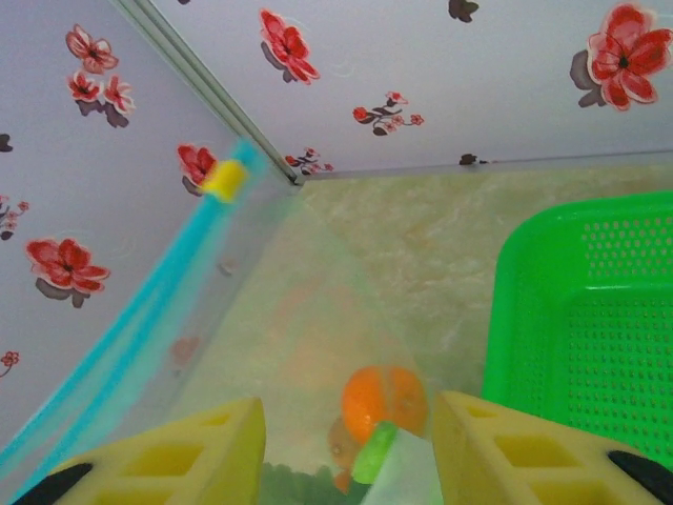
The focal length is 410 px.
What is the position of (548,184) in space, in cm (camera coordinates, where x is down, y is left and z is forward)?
(-8.7, -26.4, 51.5)

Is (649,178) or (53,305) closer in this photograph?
(649,178)

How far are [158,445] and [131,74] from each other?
727mm

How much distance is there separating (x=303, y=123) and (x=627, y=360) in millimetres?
588

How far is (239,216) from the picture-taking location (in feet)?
2.70

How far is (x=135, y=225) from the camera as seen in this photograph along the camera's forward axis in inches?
26.60

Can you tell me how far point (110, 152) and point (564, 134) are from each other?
2.153 feet

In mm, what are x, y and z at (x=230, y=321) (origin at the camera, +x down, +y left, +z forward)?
(115, 183, 689)

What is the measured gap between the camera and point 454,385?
432mm

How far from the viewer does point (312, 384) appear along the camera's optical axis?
528mm

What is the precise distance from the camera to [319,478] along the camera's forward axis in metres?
0.45

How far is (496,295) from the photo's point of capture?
14.16 inches

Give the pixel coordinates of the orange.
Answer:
(384, 400)

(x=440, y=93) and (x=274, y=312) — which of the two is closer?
(x=440, y=93)

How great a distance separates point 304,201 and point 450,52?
0.38m

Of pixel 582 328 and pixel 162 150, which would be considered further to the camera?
pixel 162 150

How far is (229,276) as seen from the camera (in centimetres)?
81.8

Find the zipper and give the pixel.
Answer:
[137, 337]

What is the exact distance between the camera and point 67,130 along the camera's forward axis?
0.59 metres
